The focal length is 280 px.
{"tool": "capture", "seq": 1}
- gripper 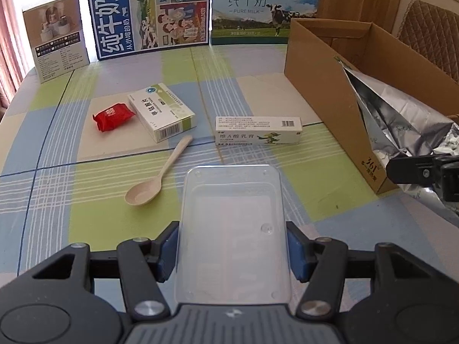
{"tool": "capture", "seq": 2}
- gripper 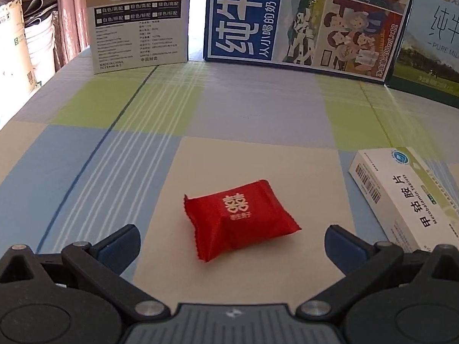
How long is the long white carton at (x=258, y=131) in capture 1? about 12.4 centimeters
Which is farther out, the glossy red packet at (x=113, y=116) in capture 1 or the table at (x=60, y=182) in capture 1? the glossy red packet
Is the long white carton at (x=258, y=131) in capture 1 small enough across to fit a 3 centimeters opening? no
